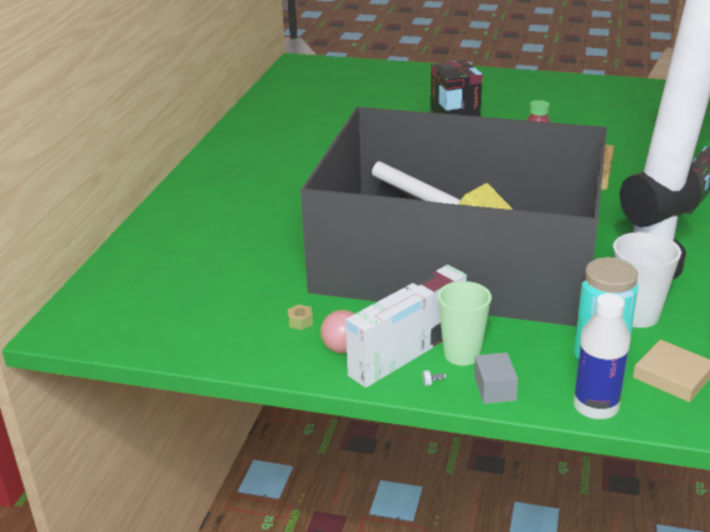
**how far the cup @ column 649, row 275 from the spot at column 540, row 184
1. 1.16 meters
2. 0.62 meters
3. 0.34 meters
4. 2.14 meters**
3

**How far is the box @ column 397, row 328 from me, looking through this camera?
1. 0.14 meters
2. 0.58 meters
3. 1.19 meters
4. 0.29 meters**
3

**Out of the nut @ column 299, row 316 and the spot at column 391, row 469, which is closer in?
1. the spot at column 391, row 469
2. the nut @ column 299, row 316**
2

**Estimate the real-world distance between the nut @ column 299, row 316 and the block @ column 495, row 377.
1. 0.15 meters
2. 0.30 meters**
2

